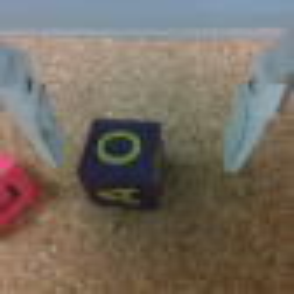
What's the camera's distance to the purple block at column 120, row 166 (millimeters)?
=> around 171 mm
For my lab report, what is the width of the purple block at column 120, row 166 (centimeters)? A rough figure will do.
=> around 4 cm
